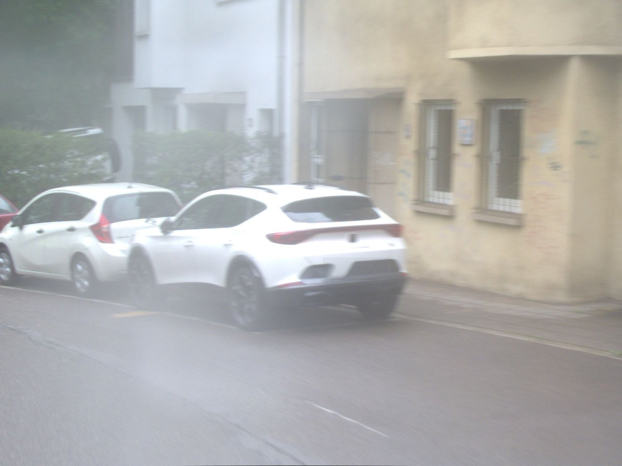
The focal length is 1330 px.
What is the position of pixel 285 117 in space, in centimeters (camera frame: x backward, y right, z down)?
(-2259, -42, -194)

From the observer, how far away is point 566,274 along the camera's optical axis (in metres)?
15.0

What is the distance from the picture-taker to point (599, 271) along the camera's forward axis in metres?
14.8

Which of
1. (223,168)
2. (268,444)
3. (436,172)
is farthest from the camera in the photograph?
(223,168)

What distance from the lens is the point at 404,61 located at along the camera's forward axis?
18.6 m

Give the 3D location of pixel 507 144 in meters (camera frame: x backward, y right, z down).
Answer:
(-16.43, 2.41, -1.09)

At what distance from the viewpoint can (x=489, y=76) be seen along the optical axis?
650 inches

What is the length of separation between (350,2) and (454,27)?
11.3 feet

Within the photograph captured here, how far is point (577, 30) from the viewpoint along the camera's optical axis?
1456 centimetres

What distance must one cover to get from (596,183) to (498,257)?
200 cm

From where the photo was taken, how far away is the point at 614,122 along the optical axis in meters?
14.7

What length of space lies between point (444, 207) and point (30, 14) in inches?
766

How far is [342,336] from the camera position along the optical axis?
44.0 feet

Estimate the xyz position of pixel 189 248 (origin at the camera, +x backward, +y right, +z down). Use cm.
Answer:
(-1530, -140, 18)

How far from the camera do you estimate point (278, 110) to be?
923 inches

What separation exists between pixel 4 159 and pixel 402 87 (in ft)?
33.7

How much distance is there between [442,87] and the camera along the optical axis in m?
17.6

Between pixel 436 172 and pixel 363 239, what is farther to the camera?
pixel 436 172

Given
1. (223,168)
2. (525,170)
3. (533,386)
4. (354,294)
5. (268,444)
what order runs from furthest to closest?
1. (223,168)
2. (525,170)
3. (354,294)
4. (533,386)
5. (268,444)

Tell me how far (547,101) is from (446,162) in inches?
114

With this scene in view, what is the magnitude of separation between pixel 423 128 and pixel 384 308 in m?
4.73

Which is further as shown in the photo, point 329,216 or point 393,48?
point 393,48
